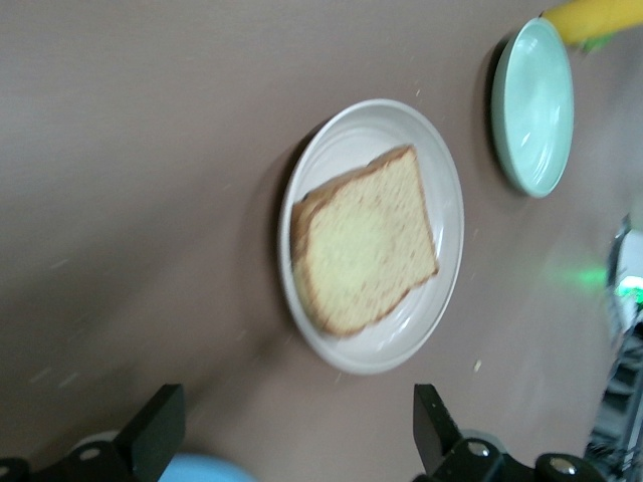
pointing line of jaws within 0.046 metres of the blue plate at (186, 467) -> no
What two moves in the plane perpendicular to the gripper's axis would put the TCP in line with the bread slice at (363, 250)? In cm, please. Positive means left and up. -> -3.7, 4.9
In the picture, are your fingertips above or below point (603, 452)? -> above
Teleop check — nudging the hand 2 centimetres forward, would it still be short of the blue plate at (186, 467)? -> yes
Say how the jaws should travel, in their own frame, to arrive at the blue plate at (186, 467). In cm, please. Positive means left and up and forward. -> 6.5, -6.3, 4.1
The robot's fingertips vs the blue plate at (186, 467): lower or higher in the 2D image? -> higher
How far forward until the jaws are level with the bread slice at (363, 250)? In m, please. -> 0.115
